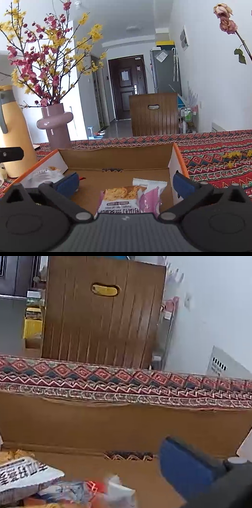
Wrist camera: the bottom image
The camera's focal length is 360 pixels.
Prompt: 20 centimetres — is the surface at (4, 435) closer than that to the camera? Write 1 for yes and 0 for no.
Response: 0

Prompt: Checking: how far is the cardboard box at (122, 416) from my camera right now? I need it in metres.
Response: Around 0.382 metres.

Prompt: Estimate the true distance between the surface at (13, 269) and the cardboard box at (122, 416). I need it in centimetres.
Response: Around 444.1 centimetres.

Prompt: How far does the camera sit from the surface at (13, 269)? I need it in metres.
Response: Around 4.318 metres.

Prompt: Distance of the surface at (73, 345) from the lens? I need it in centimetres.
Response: Around 118.7 centimetres.

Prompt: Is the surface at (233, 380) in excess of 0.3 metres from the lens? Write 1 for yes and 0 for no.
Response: 1

